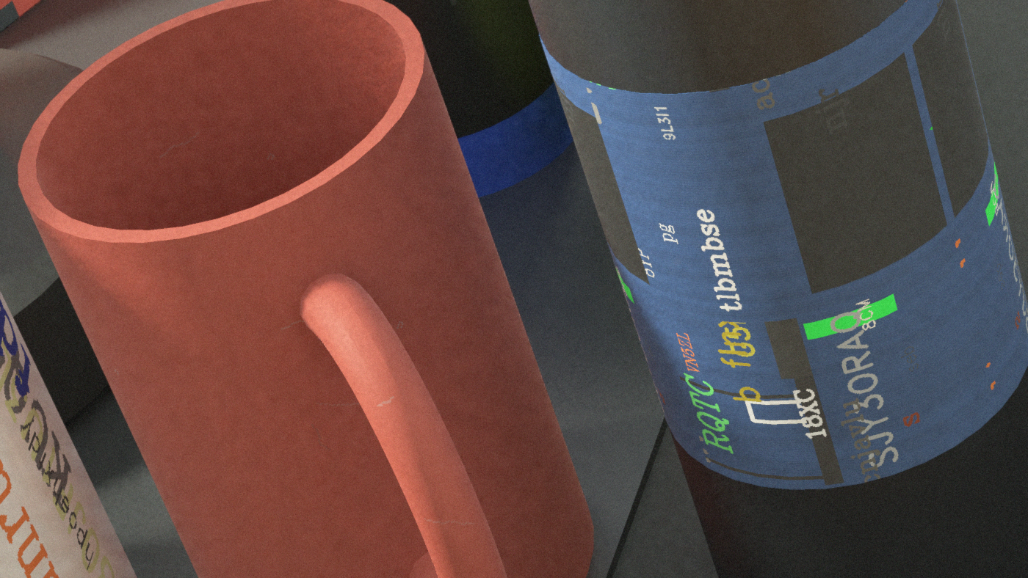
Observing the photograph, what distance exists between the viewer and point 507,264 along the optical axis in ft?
2.021

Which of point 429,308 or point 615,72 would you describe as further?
point 429,308

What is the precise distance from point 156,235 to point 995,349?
12.8 centimetres

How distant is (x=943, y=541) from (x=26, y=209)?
21.3 centimetres

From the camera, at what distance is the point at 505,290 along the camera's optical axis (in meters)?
0.513

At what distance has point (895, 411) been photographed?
18.54 inches

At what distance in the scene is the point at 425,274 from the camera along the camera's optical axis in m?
0.486

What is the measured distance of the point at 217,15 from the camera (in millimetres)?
517

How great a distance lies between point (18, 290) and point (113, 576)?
0.084 m

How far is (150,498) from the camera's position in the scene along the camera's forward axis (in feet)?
1.931

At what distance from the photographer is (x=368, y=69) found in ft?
1.691

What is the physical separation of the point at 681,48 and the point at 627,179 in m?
0.029

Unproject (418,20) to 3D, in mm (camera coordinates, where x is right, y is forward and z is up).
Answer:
(-19, 612, 52)

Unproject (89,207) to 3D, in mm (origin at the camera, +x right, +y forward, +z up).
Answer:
(-69, 514, 13)

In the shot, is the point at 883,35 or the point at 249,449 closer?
the point at 883,35

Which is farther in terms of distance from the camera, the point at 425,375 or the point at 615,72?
the point at 425,375

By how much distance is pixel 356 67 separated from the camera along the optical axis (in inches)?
20.37

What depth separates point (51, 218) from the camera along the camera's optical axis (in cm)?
48.0

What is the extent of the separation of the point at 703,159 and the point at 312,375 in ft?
0.249

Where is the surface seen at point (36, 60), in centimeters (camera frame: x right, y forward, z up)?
(-10.0, 66.0, 4.8)

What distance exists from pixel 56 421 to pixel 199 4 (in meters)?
0.229
